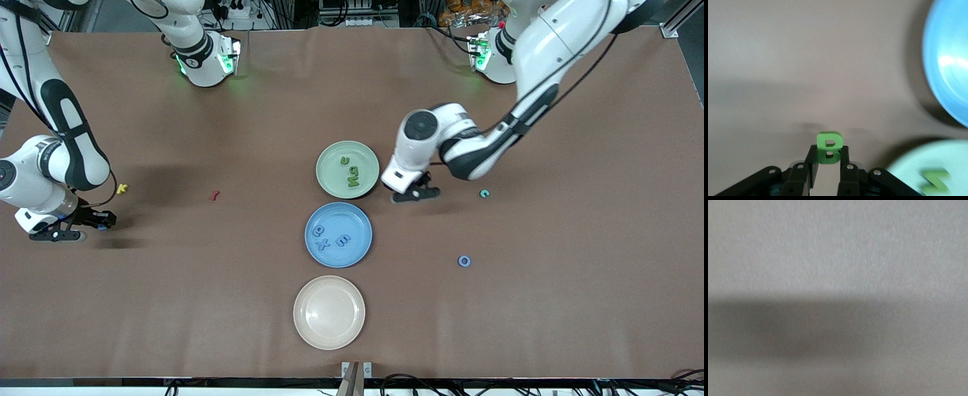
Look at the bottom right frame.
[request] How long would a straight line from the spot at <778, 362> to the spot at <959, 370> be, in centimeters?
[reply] 8.6 centimeters
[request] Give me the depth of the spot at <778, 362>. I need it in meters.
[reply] 0.164 meters
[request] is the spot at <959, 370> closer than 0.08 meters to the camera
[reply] no
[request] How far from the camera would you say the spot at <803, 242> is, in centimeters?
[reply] 16.3 centimeters
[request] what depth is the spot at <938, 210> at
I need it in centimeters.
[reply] 16.3 centimeters
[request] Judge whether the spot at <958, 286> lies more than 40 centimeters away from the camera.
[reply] no
